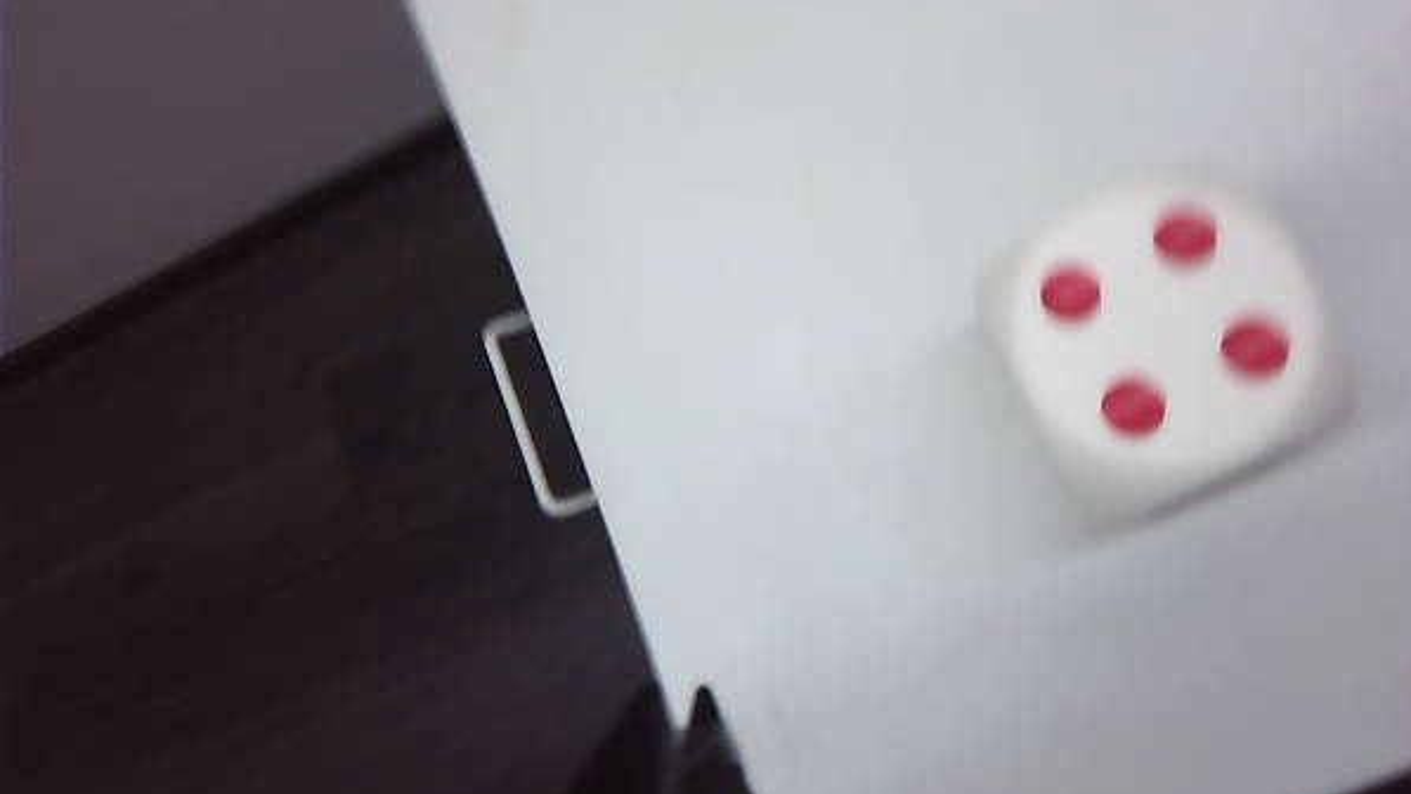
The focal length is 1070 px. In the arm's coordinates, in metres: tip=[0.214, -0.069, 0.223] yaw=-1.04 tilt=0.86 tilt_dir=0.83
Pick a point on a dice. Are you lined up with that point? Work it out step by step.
Dice: at (1166, 341)
Spot straight below the gripper: (1020, 667)
Offset right in the image ~ 0.050 m
Offset up in the image ~ 0.081 m
Image right, in the arm's axes = (cos(yaw), sin(yaw)) = (cos(-1.04), sin(-1.04)) = (0.506, -0.862)
Image up, in the arm's axes = (-sin(yaw), cos(yaw)) = (0.862, 0.506)
Move = offset right * image right + offset up * image up = 0.050 * (0.506, -0.862) + 0.081 * (0.862, 0.506) = (0.095, -0.002) m
New position = tip + move = (0.214, -0.069) + (0.095, -0.002) = (0.309, -0.071) m
Distance to move = sqrt(0.095**2 + (-0.002)**2) = 0.095 m
Lined up (within 0.02 m)? 0.095 >= 0.02, so no
